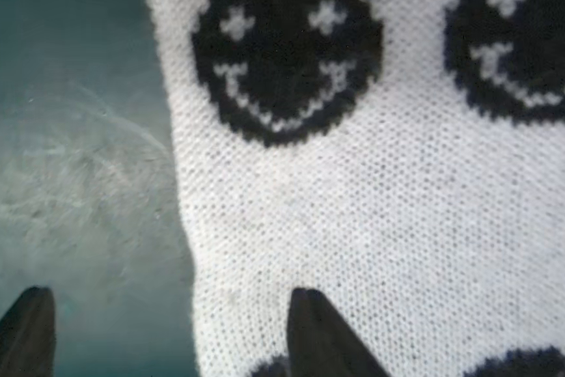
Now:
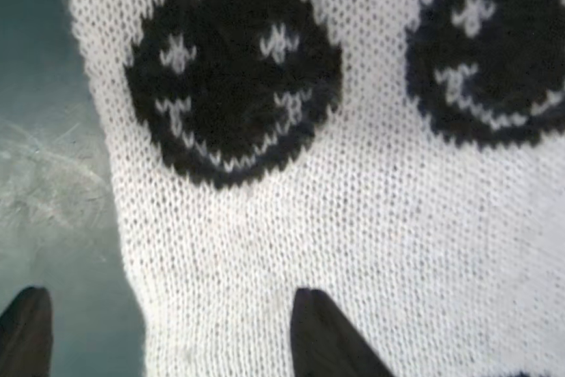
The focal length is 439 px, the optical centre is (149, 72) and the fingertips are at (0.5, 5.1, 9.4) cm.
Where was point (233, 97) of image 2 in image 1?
[284, 64]
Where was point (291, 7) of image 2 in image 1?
out of view
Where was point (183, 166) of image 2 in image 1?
[237, 124]
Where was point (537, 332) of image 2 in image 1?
out of view
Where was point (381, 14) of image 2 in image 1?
out of view
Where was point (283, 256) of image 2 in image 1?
[323, 215]
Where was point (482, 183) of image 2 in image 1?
[516, 158]
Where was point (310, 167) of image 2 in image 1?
[351, 134]
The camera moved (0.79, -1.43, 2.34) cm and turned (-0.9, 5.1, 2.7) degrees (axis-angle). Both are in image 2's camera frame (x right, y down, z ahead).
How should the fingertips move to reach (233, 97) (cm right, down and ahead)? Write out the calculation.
Match in image 1: (284, 64)
Lens distortion: small
Corrected for the turn = (284, 64) rotated by (0.9, -5.1, -2.7) degrees = (242, 52)
Disparity in y = 52 - 97 = -45 px
Pixels from centre = 52 - 72 = -20 px
Depth = (focal length * move down - pixels from centre * move ahead) / disparity = (439 * (-1.43) - (-20) * 2.34) / (-45) = (-627.77 - (-46.8)) / (-45) = -580.97 / (-45) = 12.9 cm
Right of the camera = (x - centre x) * depth / focal length = (233 - 149) * 12.9 / 439 = 2.5 cm
Down from the camera = (y - centre y) * depth / focal length = (97 - 72) * 12.9 / 439 = 0.7 cm
From the fingertips = (right, down, depth) - fingertips = (2.5, 0.7, 12.9) - (0.5, 5.1, 9.4) = (2.0, -4.4, 3.5) cm
Is that point where the fingertips would close? no
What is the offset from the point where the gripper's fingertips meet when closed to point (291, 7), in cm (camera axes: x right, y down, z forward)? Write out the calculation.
Match in image 1: out of view, so can't triangulate
Estimated depth ≈ 13.0 cm
Right of the camera = (x - centre x) * depth / focal length = (291 - 149) * 13.0 / 439 = 4.2 cm
Down from the camera = (y - centre y) * depth / focal length = (7 - 72) * 13.0 / 439 = -1.9 cm
From the fingertips = (right, down, depth) - fingertips = (4.2, -1.9, 13.0) - (0.5, 5.1, 9.4) = (3.7, -7.0, 3.6) cm
Is that point where the fingertips would close? no
